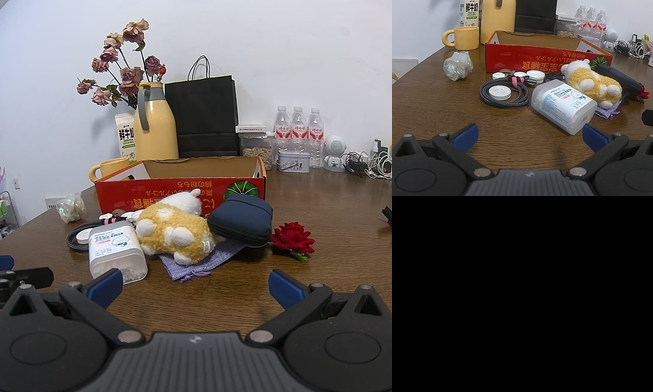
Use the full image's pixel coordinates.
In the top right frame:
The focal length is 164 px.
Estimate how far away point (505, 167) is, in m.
0.164
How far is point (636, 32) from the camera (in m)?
0.874
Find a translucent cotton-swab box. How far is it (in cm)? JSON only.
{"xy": [562, 105], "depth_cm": 21.6}
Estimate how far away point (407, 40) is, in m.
0.807
